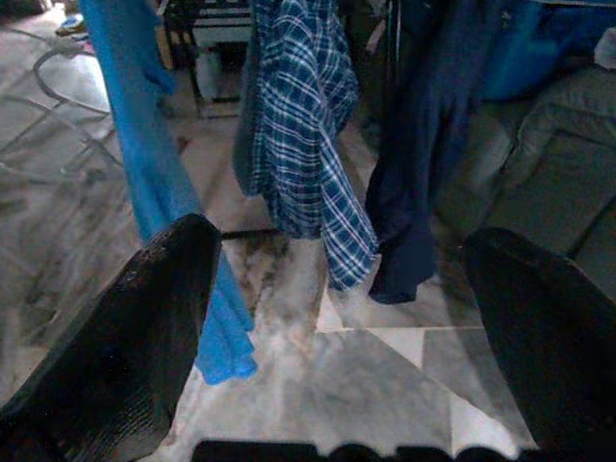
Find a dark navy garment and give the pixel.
(424, 163)
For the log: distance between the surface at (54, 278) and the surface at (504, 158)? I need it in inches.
43.7 in.
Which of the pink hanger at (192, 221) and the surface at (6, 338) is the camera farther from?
No pink hanger in this image.
